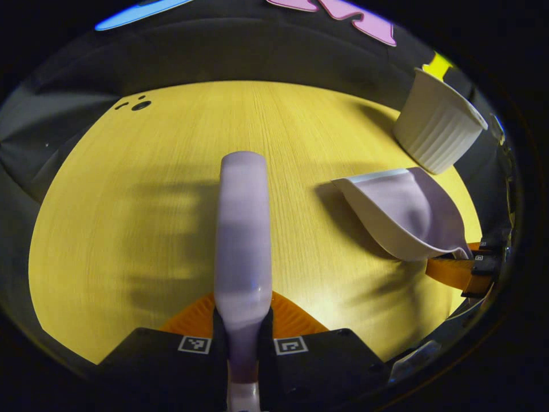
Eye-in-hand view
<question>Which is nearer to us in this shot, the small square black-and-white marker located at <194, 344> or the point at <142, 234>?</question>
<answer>the small square black-and-white marker located at <194, 344></answer>
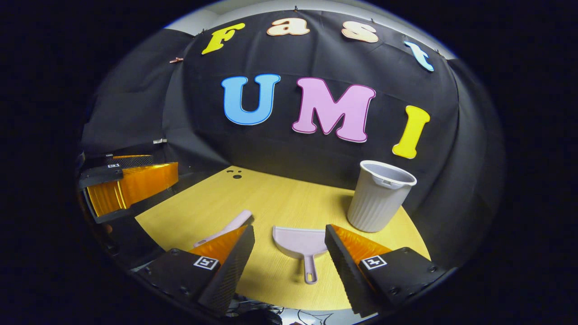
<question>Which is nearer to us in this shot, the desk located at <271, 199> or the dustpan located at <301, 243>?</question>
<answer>the dustpan</answer>
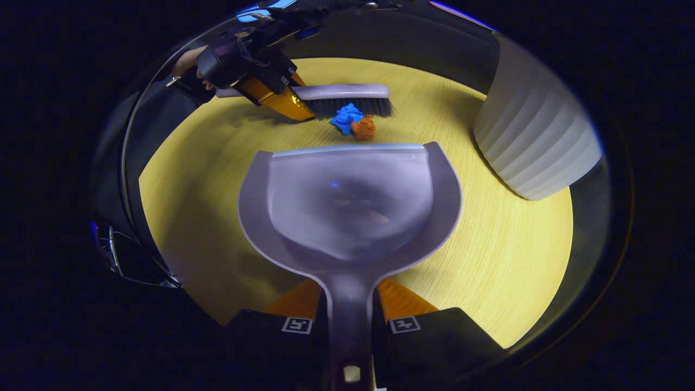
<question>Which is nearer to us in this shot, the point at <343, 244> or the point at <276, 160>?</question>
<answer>the point at <343, 244></answer>
